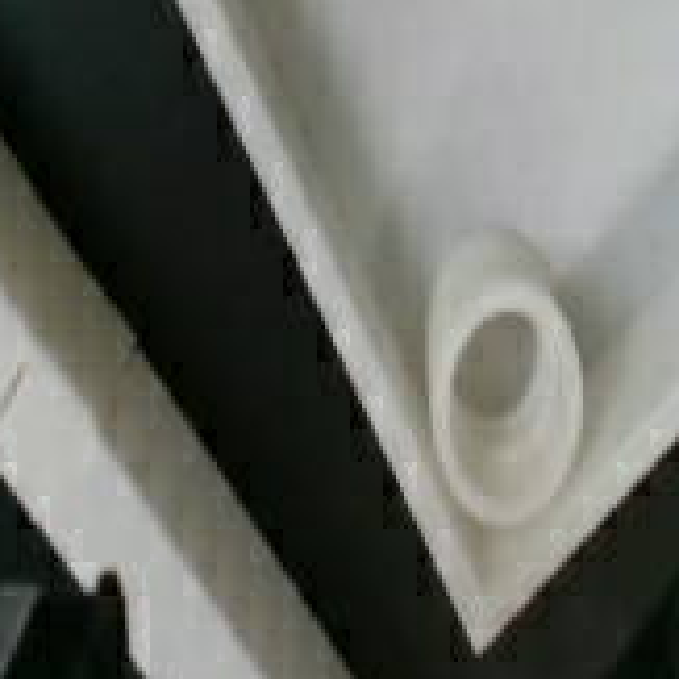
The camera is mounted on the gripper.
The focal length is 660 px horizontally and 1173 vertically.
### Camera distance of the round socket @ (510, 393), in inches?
6.6

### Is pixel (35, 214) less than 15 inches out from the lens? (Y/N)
Y

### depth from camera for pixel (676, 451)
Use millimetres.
170

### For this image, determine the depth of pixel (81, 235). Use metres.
0.164

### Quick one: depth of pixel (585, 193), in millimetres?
160

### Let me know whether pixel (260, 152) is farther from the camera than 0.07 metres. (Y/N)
Y

